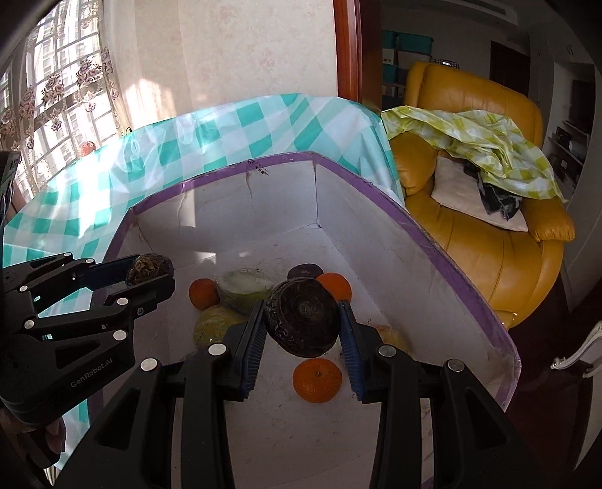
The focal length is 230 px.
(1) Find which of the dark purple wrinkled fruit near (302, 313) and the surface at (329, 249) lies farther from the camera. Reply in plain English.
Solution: Between the dark purple wrinkled fruit near (302, 313) and the surface at (329, 249), the one lying at greater depth is the surface at (329, 249).
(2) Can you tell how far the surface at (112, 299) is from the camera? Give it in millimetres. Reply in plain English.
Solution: Measured from the camera, the surface at (112, 299) is 96 millimeters away.
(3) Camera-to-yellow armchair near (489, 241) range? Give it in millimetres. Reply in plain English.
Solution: In camera coordinates, the yellow armchair near (489, 241) has a depth of 586 millimeters.
